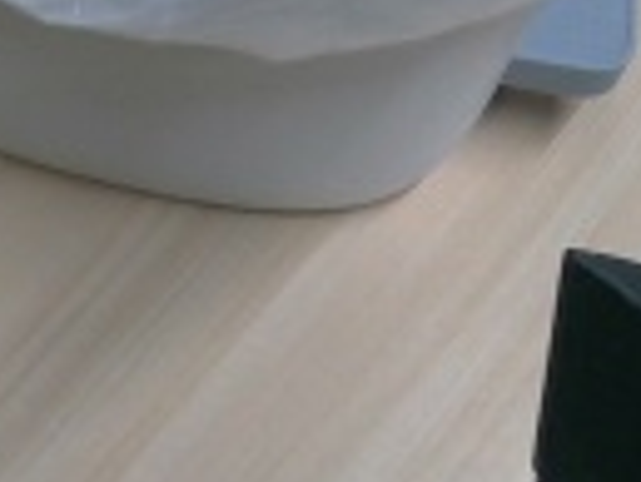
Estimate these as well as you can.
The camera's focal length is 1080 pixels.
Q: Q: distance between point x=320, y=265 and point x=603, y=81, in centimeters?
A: 8.6
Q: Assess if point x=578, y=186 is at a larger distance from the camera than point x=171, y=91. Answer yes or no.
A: Yes
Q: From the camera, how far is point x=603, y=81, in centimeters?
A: 28.5
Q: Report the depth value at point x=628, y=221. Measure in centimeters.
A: 29.3
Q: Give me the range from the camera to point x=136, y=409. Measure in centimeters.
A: 23.4
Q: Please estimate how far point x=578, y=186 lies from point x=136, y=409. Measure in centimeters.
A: 13.4
